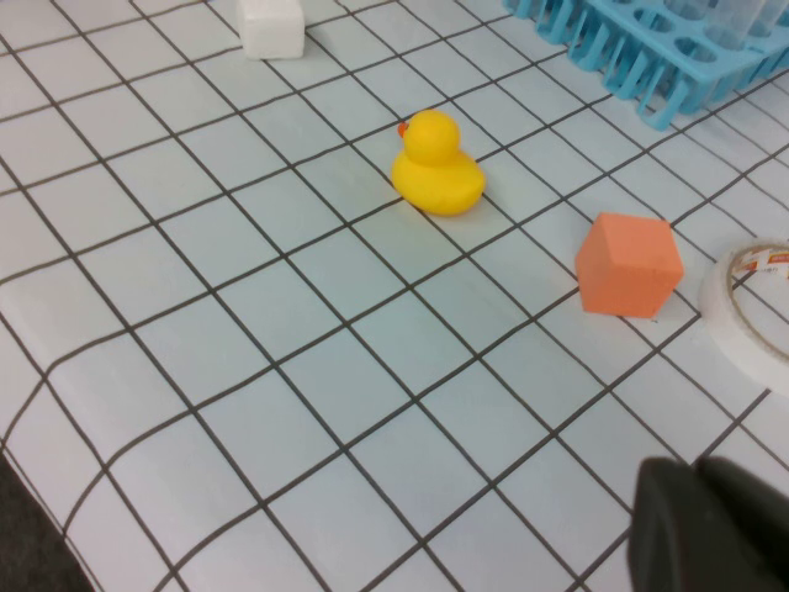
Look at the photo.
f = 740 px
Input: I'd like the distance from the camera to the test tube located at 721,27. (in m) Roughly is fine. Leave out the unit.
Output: 0.46
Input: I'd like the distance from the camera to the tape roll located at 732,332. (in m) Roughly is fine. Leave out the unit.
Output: 0.38
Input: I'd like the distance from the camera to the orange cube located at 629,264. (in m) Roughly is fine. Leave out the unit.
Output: 0.36
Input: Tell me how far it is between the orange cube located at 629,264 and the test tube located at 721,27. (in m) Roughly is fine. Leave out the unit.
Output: 0.21
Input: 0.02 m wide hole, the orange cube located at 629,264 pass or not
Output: no
